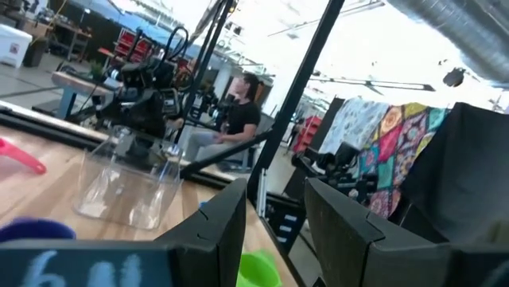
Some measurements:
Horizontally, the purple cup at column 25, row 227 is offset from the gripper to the left.
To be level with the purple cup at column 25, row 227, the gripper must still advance 15.9cm.
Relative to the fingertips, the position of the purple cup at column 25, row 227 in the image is lower.
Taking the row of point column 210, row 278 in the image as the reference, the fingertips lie above it.
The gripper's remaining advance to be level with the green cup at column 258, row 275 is 24.4cm.
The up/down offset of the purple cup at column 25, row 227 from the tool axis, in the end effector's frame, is 14.3cm down.
